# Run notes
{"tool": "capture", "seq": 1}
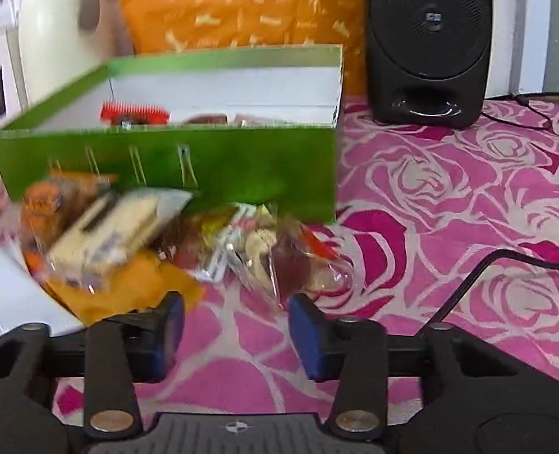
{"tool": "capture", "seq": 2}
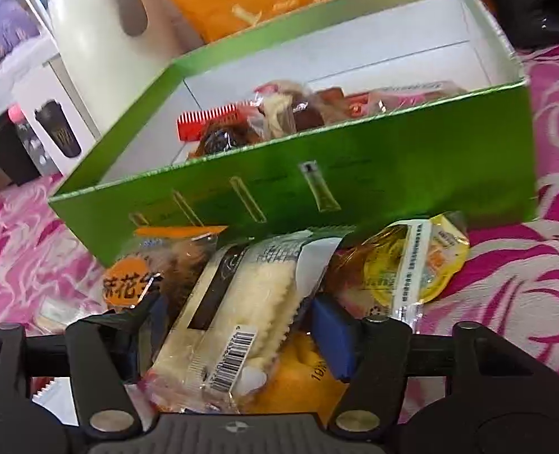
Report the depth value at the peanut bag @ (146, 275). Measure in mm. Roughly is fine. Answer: 179 mm.
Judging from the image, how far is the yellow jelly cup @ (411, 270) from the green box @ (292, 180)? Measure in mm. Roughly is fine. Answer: 63 mm.
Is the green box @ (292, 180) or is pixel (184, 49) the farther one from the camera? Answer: Pixel (184, 49).
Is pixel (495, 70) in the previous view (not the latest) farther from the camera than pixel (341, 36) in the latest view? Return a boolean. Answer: True
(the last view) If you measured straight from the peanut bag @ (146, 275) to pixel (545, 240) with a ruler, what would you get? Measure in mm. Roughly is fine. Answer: 173 mm.
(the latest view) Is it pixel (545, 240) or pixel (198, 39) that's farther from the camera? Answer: Pixel (198, 39).
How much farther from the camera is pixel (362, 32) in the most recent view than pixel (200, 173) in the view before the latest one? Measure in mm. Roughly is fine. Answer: 57 mm.
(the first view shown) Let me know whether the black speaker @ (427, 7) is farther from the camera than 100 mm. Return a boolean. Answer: True
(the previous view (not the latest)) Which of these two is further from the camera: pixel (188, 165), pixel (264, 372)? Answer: Pixel (188, 165).
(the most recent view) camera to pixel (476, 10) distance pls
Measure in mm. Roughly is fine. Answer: 200 mm.
